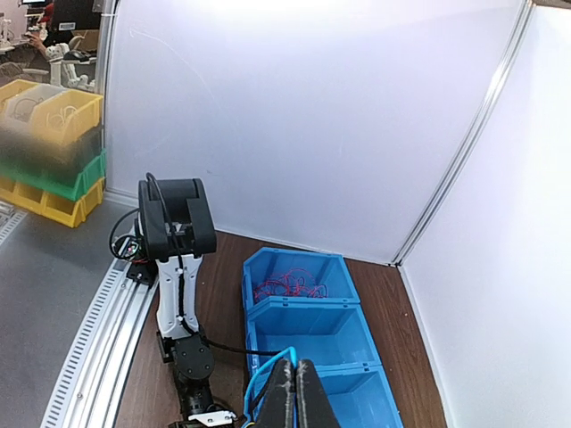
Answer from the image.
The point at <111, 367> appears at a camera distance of 448mm.
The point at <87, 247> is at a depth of 640mm.
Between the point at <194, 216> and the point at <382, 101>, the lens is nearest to the point at <194, 216>.
